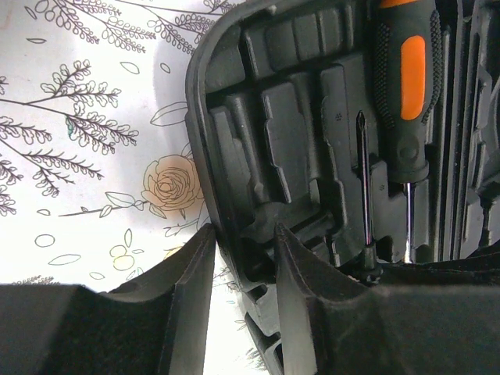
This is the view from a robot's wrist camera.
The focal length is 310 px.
<question>Once the photo is flipped top to bottom, which side of the frame holds the screwdriver located at (408,58), left or right?</question>
<answer>Right.</answer>
<question>Which way, right or left, should you tell someone standing in front of the camera and facing it to turn so the screwdriver located at (408,58) is straight ahead?</question>
<answer>Left.</answer>
